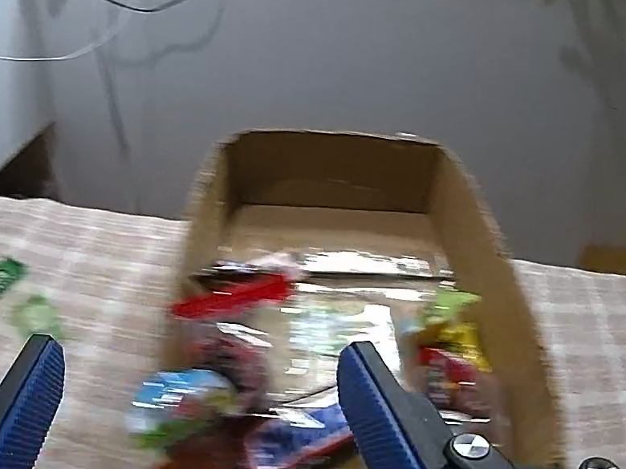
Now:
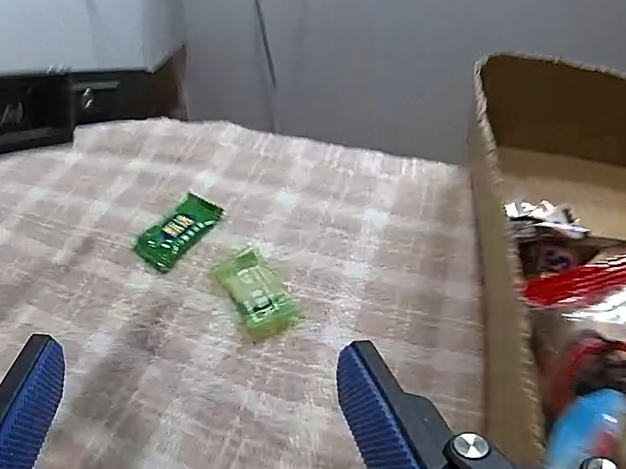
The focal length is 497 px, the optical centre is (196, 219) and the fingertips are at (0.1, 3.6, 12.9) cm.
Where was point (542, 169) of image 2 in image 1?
[292, 220]
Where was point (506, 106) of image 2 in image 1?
[262, 172]
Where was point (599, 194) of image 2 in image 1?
[348, 236]
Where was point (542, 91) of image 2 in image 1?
[296, 156]
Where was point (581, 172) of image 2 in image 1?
[334, 220]
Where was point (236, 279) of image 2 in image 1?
[26, 313]
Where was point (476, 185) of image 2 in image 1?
[191, 238]
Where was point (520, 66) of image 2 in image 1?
[269, 138]
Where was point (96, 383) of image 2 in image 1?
out of view
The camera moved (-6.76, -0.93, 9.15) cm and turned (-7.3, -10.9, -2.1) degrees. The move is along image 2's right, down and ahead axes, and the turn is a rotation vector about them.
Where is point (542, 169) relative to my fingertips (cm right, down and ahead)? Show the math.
Same point in image 1: (292, 220)
Lens distortion: too large to triangulate
Depth ≈ 23.9 cm
Right of the camera ≈ 20.3 cm
Down from the camera ≈ -2.9 cm
Offset = (right, down, depth) − fingertips = (20.3, -2.9, 23.9) − (0.1, 3.6, 12.9) = (20.2, -6.5, 11.0) cm
Between the fingers? no
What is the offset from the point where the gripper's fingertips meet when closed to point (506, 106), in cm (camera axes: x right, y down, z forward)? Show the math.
Same point in image 1: (262, 172)
Lens distortion: too large to triangulate
Depth ≈ 24.5 cm
Right of the camera ≈ 18.2 cm
Down from the camera ≈ -6.6 cm
Offset = (right, down, depth) − fingertips = (18.2, -6.6, 24.5) − (0.1, 3.6, 12.9) = (18.1, -10.2, 11.6) cm
Between the fingers? no
